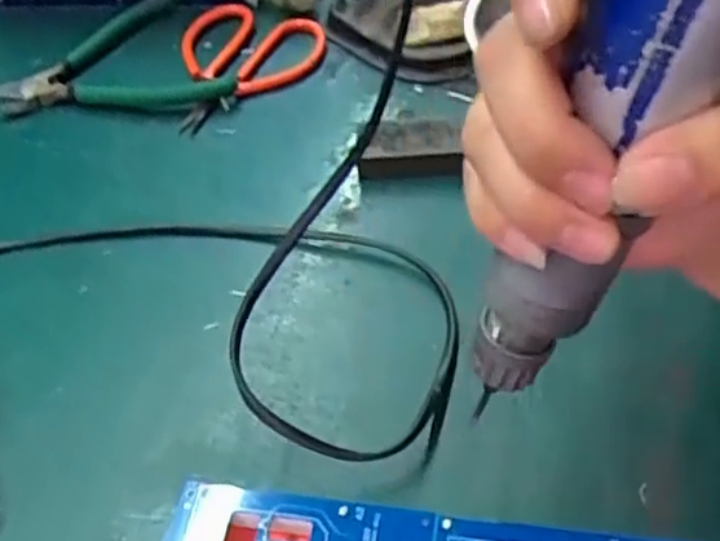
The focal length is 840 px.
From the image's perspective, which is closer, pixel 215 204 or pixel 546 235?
pixel 546 235

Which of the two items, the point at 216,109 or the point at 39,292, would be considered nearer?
the point at 39,292

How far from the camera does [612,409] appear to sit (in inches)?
13.19

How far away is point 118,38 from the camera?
1.789ft

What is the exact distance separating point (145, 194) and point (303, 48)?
16.3cm

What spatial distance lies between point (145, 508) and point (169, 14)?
361 millimetres

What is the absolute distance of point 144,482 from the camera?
341 millimetres

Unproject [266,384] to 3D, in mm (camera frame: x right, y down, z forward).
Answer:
(-41, 50, 365)

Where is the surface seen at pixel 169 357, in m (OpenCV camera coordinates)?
(-0.087, 0.040, 0.383)

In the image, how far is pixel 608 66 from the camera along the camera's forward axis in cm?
19.0

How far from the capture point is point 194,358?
0.38 meters

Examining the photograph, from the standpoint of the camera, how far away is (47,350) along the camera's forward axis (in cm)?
38.9

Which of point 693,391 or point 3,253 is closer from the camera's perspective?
point 693,391

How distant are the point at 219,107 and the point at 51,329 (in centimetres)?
17.2

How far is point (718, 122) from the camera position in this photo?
18.8cm

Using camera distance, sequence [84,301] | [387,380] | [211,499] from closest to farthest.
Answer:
[211,499] < [387,380] < [84,301]

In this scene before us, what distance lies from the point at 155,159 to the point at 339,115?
108mm

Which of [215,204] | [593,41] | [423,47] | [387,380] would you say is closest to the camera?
[593,41]

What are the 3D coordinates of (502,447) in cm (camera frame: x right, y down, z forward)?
(5.7, 7.1, 33.5)

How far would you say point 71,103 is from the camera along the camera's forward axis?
1.655ft

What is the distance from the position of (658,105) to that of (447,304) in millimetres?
199

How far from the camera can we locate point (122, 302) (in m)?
0.40

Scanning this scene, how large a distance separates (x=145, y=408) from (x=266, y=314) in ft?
0.23
